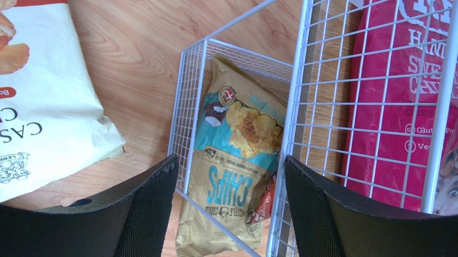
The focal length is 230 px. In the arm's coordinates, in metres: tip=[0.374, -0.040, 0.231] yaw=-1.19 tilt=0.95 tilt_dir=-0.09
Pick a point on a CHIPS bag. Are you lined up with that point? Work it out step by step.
CHIPS bag: at (237, 155)
Where the gripper would land if lowered vertically: (150, 135)
Gap right in the image ≈ 0.126 m
Gap up in the image ≈ -0.034 m
Image right, in the arm's axes = (cos(yaw), sin(yaw)) = (cos(-1.19), sin(-1.19)) = (0.372, -0.928)
Image up, in the arm's axes = (-sin(yaw), cos(yaw)) = (0.928, 0.372)
Move = gap right × image right + gap up × image up = 0.126 × (0.372, -0.928) + (-0.034) × (0.928, 0.372) = (0.015, -0.130) m
Goal = tip + move = (0.374, -0.040) + (0.015, -0.130) = (0.389, -0.170) m
Length of the move = √(0.015² + (-0.130)²) = 0.131 m
Lined up (within 0.02 m)? 0.131 ≥ 0.02, so no
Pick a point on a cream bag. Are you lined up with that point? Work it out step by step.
Cream bag: at (43, 96)
Where the gripper would land if lowered vertically: (150, 135)
Gap right in the image ≈ -0.111 m
Gap up in the image ≈ 0.045 m
Image right, in the arm's axes = (cos(yaw), sin(yaw)) = (cos(-1.19), sin(-1.19)) = (0.372, -0.928)
Image up, in the arm's axes = (-sin(yaw), cos(yaw)) = (0.928, 0.372)
Move = gap right × image right + gap up × image up = -0.111 × (0.372, -0.928) + 0.045 × (0.928, 0.372) = (0.000, 0.120) m
Goal = tip + move = (0.374, -0.040) + (0.000, 0.120) = (0.374, 0.080) m
Length of the move = √(0.000² + 0.120²) = 0.120 m
Lined up (within 0.02 m)? 0.120 ≥ 0.02, so no
